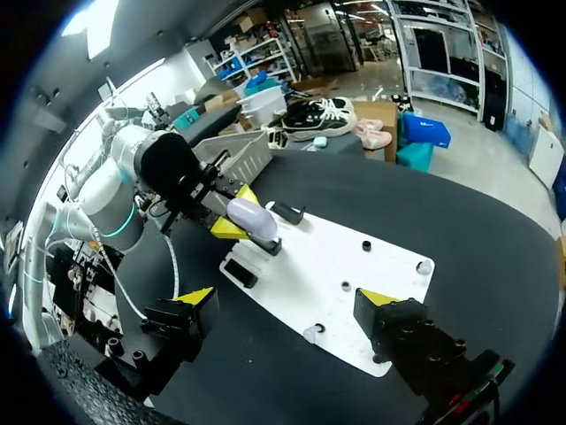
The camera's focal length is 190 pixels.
From the camera's viewpoint, the closer of the earbud case at (249,217) and point (363,283) is the earbud case at (249,217).
For point (403,113) versus point (279,101), closer to the camera is point (403,113).
The depth offset of point (209,80) relative to point (260,295) is two hundred sixty-eight centimetres.
Point (256,333) appears at a camera distance of twenty-two centimetres.
Point (359,151) sits sixty-four centimetres from the camera.
In the real scene, the earbud case at (249,217) and point (359,151) are separated by sixty-three centimetres, point to point.
